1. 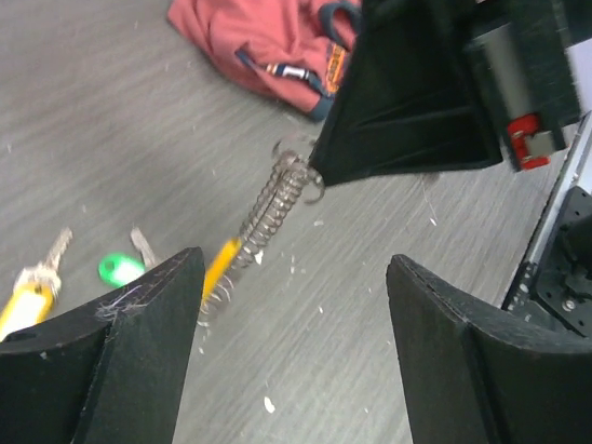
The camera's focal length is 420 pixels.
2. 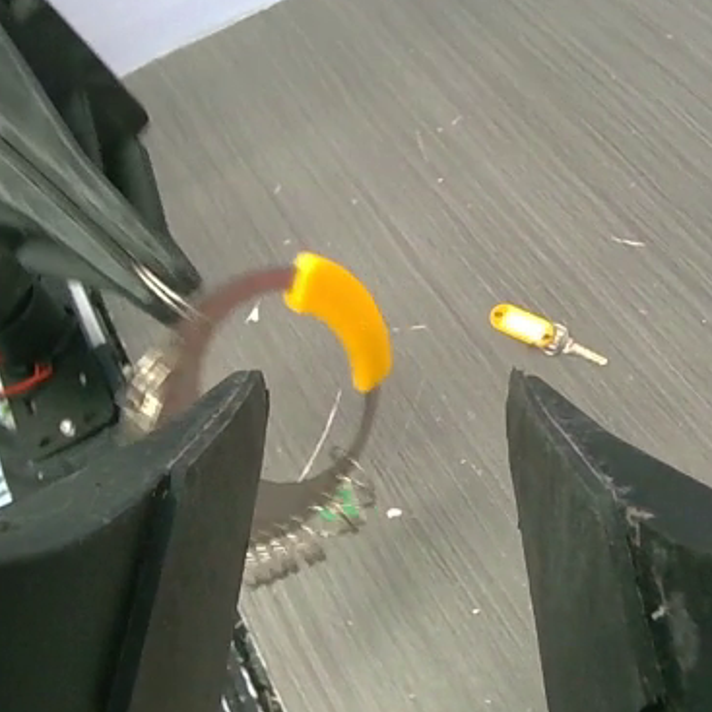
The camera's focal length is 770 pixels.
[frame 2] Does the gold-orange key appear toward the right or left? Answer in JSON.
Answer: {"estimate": "right"}
